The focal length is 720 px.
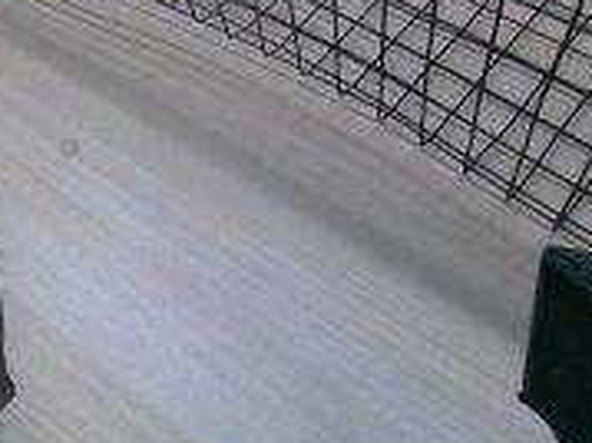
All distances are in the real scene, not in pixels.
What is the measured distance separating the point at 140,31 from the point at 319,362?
4.83 inches

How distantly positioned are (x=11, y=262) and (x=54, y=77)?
6.5 cm

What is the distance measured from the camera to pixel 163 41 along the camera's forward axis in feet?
0.723

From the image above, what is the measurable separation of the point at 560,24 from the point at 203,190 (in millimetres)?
110

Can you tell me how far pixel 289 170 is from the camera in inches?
7.52

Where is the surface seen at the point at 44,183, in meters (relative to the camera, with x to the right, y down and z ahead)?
(-0.070, -0.011, 0.194)

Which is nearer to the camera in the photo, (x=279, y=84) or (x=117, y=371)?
(x=117, y=371)

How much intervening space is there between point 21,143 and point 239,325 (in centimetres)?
8.9

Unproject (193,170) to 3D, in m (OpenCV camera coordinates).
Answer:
(-0.028, -0.014, 0.193)

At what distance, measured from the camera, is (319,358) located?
0.535 ft

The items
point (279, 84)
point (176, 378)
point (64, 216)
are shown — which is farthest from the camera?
point (279, 84)

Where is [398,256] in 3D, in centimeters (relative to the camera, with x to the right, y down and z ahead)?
(2.4, 0.8, 17.6)

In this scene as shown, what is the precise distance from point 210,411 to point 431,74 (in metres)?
0.111

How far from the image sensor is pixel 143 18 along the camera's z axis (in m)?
0.227

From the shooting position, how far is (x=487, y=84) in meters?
0.202

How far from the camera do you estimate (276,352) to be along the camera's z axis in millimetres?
164

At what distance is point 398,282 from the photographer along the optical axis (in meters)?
0.172

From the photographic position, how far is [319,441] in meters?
0.153

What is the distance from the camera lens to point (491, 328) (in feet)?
0.541

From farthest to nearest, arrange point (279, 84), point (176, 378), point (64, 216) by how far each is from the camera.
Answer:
point (279, 84)
point (64, 216)
point (176, 378)

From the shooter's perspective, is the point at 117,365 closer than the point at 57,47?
Yes

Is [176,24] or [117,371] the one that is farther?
[176,24]

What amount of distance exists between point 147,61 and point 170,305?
8.4 cm
